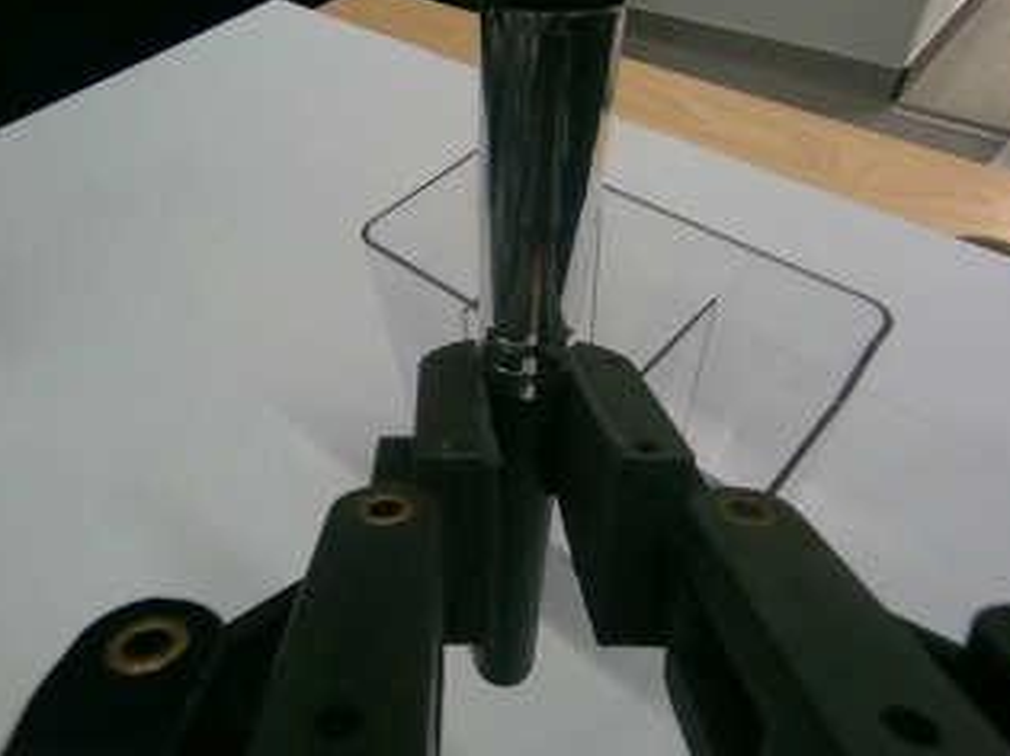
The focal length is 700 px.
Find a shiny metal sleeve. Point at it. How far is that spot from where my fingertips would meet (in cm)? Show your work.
Where the fingertips would meet: pixel (509, 411), depth ≈ 11.2 cm
Shiny metal sleeve: pixel (553, 49), depth ≈ 7.1 cm
Ahead = object depth − fingertip depth = 7.1 − 11.2 = -4.1 cm
Right of the fingertips ≈ 0.1 cm
Down from the fingertips ≈ -4.0 cm
Total distance = √(ahead² + right² + down²) = √((-4.1)² + 0.1² + (-4.0)²) = 5.7 cm
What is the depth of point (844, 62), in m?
1.435
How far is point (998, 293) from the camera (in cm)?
29.2
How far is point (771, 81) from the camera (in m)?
1.519
